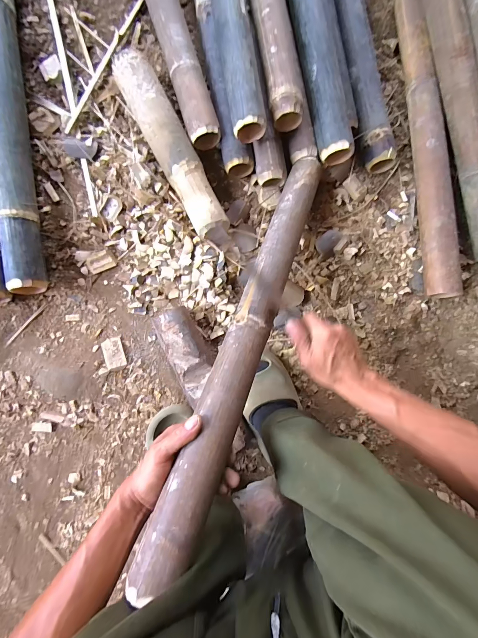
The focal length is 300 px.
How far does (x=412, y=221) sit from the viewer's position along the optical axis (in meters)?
0.593

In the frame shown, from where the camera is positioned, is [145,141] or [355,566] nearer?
[355,566]

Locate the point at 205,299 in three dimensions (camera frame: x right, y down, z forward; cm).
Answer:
(-6.5, -3.6, 56.6)

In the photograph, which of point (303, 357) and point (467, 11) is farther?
point (467, 11)

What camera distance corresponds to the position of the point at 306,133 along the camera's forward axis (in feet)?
1.789

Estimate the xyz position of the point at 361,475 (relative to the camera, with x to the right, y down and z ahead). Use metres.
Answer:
(0.104, 0.133, 0.251)

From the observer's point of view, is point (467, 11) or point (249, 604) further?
point (467, 11)

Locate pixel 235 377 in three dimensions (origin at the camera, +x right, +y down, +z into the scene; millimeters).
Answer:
(-5, 74, 375)

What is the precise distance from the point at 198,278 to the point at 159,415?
264mm

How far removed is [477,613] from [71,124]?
79.3 centimetres

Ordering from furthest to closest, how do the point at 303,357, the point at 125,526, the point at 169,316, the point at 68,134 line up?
the point at 68,134 > the point at 169,316 > the point at 303,357 > the point at 125,526

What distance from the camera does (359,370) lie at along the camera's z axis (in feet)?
1.295

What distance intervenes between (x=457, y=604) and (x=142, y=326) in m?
0.537

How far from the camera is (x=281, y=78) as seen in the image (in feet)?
1.606

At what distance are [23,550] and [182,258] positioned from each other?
60.8 centimetres

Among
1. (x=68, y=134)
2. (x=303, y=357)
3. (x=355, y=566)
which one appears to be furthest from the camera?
(x=68, y=134)

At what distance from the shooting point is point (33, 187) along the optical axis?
1.780 ft

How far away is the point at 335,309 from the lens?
0.590 meters

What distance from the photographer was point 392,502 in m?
0.209

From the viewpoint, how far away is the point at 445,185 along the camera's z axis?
55.6cm

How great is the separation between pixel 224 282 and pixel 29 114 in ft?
1.627

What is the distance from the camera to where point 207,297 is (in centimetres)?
56.3

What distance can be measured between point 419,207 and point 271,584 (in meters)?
0.667
